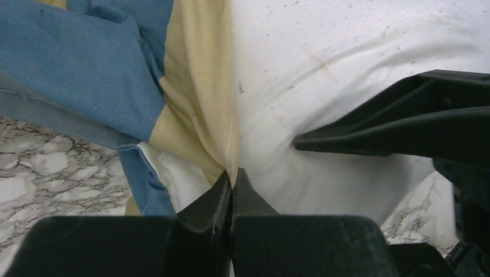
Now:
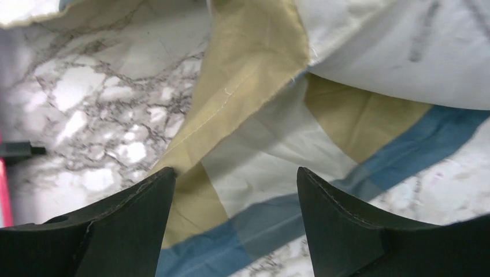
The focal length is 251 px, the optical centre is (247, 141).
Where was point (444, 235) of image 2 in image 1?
on the gripper
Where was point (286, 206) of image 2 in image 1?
hidden
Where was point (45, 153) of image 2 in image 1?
out of view
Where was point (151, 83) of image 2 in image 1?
hidden
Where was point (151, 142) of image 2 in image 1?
[74, 153]
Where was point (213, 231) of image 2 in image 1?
hidden
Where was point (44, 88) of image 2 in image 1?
out of view
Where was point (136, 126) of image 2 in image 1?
[58, 137]
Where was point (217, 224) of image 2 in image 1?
hidden
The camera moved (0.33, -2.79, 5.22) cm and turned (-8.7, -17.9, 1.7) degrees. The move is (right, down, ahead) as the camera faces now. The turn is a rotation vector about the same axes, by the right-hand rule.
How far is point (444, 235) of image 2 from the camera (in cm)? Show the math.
Match in image 1: it moves with the camera, so can't triangulate
Estimated depth ≈ 4.3 cm
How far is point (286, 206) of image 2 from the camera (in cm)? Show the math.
Match in image 1: hidden, so can't triangulate
Estimated depth ≈ 24.0 cm
